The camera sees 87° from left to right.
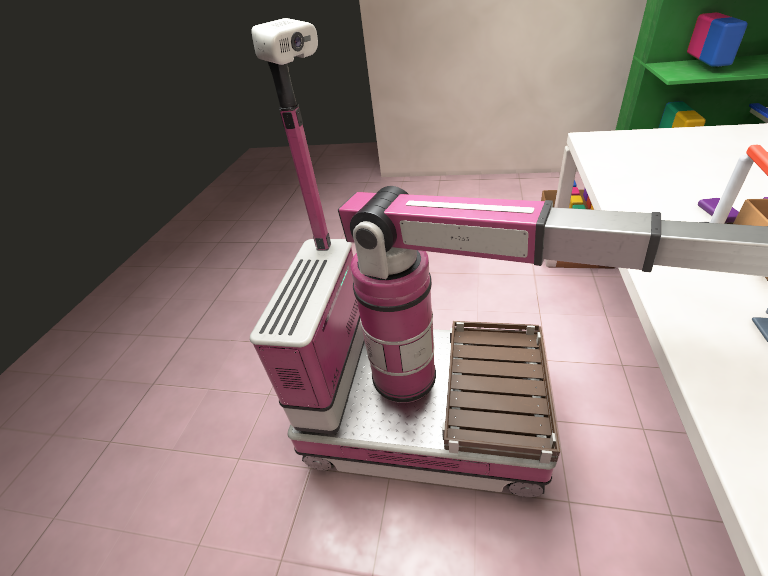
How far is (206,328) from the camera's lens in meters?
2.19

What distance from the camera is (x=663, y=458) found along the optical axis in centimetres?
140.4

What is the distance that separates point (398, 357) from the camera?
122.9 centimetres

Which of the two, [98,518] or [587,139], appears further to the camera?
[587,139]

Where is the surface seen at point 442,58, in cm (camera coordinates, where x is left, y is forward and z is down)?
(-39.9, 276.6, -156.4)

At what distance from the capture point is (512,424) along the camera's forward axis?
127.8 cm

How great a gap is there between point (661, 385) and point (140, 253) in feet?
10.44

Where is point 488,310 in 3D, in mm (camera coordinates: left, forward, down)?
(-529, 2056, 114)

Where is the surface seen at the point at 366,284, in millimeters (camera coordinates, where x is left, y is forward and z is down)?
(46, 1073, -9)

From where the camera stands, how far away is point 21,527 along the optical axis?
1.47 m

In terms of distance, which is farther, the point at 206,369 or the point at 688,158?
the point at 206,369

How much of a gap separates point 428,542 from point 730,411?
933 mm

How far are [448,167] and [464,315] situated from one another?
1640 mm

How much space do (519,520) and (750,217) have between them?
1.10 m

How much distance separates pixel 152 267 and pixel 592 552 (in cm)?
281.6

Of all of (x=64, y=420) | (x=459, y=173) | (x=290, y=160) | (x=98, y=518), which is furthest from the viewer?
(x=290, y=160)

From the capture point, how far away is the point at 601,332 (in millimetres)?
1863

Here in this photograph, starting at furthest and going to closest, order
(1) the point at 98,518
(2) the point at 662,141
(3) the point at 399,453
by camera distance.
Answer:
(2) the point at 662,141, (1) the point at 98,518, (3) the point at 399,453

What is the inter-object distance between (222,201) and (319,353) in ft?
8.91

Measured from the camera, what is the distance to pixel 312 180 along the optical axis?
121.7 cm

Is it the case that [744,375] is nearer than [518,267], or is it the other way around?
[744,375]

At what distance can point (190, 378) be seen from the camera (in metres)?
1.93

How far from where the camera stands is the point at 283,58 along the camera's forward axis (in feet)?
3.10
